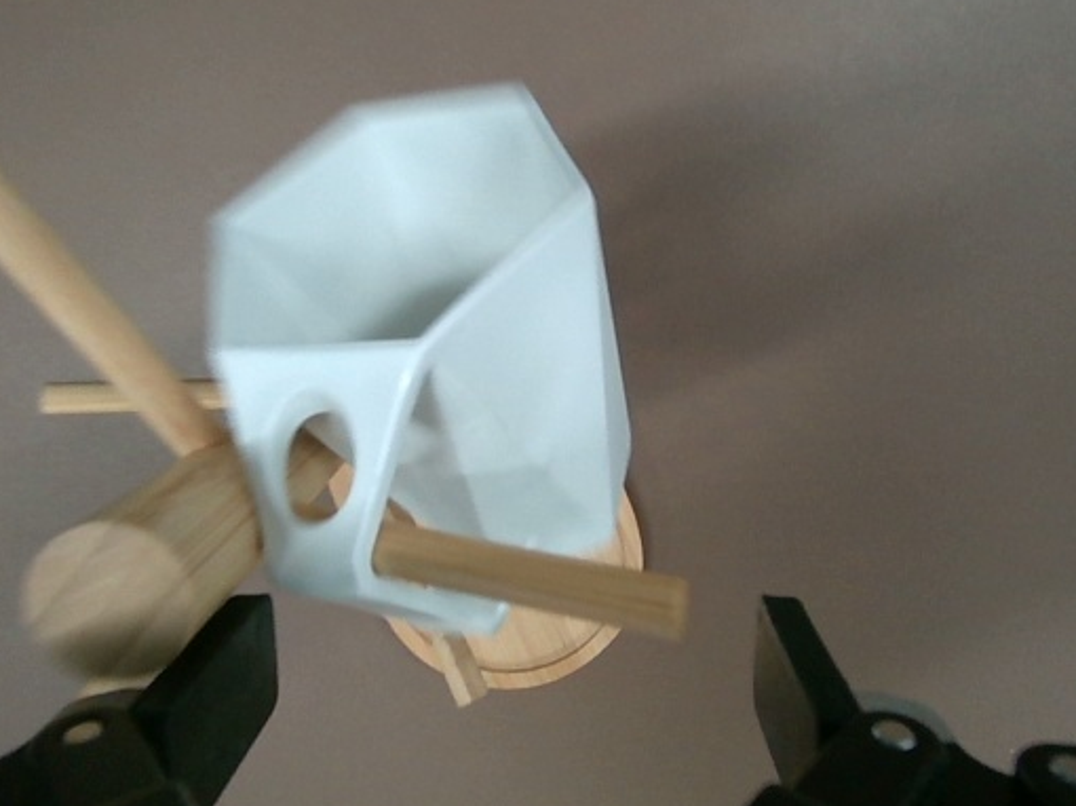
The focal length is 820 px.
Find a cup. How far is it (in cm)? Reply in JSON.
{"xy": [412, 306], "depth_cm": 18.5}
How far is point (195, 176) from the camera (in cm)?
39.1
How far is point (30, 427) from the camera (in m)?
0.404
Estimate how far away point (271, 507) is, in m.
0.147
